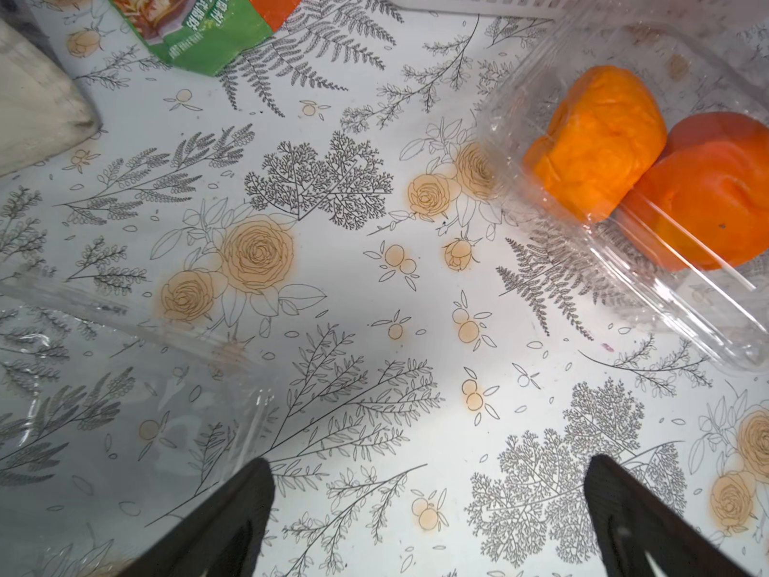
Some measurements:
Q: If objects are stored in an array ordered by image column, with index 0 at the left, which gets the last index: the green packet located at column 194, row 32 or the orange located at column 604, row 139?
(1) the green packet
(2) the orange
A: 2
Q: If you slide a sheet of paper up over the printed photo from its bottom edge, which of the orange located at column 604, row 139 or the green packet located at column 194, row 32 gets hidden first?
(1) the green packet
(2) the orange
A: 2
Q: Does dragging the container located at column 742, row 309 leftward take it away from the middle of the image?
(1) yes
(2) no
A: 2
